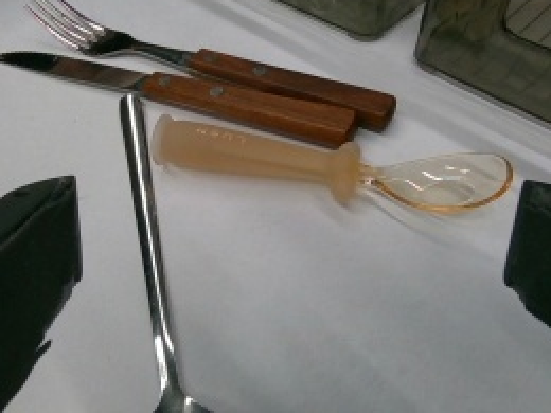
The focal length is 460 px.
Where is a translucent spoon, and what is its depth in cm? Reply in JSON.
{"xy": [443, 185], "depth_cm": 16.6}
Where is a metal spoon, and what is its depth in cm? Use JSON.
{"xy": [140, 176], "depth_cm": 18.4}
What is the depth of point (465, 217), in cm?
15.9
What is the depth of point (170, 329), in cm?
14.3
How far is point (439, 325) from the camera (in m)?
0.136
